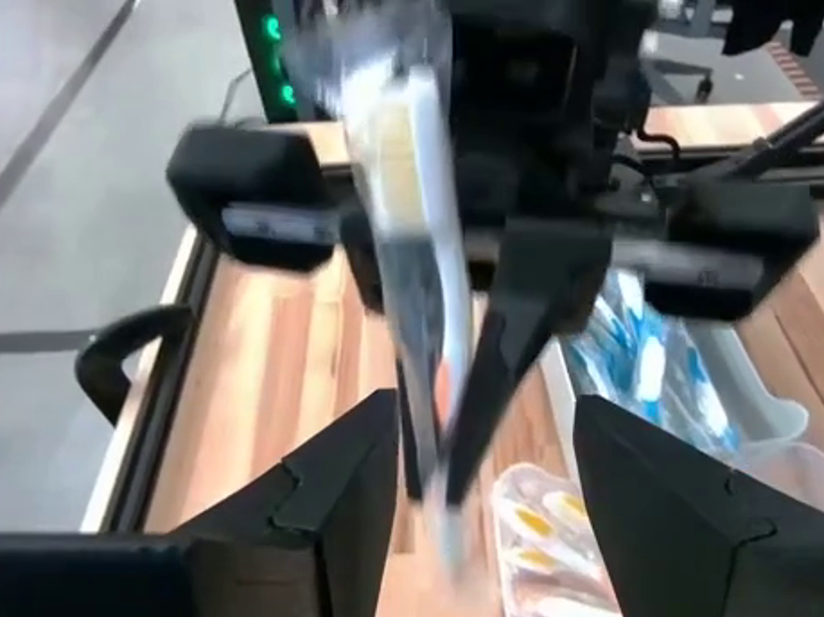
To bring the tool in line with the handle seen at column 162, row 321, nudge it left.
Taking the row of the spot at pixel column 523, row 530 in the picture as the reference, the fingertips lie above it.
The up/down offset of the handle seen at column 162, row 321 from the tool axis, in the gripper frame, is 10.0 cm down.
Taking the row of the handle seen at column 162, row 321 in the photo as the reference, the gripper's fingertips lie below it.
